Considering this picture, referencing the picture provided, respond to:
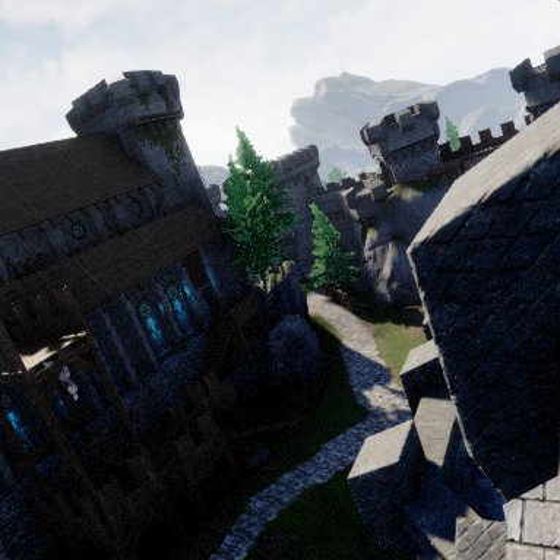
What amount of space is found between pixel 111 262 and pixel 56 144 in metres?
11.5

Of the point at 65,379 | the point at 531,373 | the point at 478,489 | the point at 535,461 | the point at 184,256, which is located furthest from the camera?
the point at 184,256

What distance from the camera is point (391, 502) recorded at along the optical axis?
31.6 feet

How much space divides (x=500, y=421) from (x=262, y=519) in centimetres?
2385

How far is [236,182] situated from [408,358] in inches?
1043

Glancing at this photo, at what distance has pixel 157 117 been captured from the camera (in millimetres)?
39270

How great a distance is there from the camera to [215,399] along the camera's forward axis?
97.2 feet

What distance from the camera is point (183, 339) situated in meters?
33.2

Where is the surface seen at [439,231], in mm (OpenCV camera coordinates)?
(685, -213, 2128)

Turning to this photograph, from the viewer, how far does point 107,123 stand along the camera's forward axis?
37.9 m

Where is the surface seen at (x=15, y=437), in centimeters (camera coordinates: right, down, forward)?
(-1171, 696, 1958)

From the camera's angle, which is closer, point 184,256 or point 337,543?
point 337,543

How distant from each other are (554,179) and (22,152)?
36.5 m

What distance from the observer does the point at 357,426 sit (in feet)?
103

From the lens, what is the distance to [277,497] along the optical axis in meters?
25.0

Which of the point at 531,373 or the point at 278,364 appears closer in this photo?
the point at 531,373

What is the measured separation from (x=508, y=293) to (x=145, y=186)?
3726cm

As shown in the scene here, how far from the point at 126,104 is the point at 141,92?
1.85 meters

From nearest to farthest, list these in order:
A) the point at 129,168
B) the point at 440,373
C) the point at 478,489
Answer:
1. the point at 478,489
2. the point at 440,373
3. the point at 129,168

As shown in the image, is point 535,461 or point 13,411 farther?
point 13,411

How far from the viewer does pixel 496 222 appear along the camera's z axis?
6.58ft

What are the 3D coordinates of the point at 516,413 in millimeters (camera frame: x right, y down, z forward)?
(1077, 612, 2282)

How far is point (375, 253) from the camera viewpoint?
5131 cm
